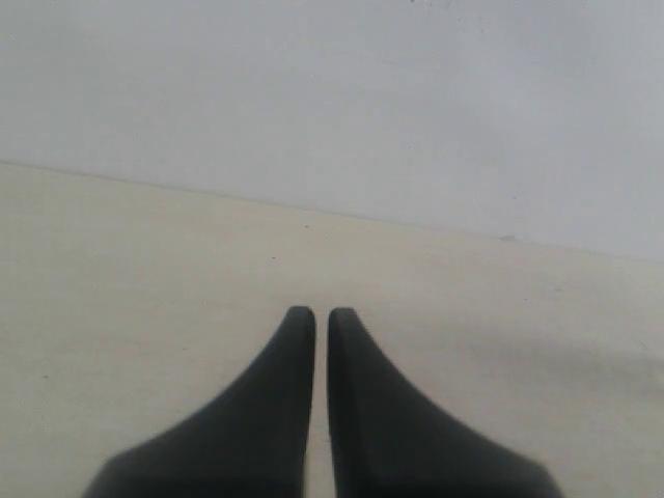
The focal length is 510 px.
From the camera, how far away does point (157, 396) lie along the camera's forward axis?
0.367 meters

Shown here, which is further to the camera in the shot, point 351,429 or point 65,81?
point 65,81

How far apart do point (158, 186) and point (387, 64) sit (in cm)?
33.2

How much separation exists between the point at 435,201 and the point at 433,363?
0.298 metres

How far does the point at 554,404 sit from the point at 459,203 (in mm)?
325

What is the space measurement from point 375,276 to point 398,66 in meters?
0.254

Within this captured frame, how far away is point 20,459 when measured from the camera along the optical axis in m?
0.304

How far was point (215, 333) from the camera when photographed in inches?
17.24

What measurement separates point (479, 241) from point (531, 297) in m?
0.138

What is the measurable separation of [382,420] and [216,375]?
352 millimetres

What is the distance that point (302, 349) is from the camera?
92mm

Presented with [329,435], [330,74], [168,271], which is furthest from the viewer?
[330,74]

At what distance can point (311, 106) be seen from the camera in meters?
0.632

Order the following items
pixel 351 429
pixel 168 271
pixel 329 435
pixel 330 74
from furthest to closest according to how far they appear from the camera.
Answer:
pixel 330 74
pixel 168 271
pixel 329 435
pixel 351 429

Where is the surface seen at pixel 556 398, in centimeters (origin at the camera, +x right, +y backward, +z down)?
(20.0, -45.6, 15.3)

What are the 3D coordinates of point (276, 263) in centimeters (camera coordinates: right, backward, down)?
(-5.9, -56.3, 4.1)

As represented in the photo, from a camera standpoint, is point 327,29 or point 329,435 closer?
point 329,435

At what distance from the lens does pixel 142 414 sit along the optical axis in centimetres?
35.1

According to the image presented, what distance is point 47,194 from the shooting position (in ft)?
1.947

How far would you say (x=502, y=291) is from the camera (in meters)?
0.612

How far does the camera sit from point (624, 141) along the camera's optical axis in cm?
68.6

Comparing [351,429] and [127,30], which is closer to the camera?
[351,429]

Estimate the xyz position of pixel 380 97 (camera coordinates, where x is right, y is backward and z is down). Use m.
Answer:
(0.062, -0.633, -0.160)
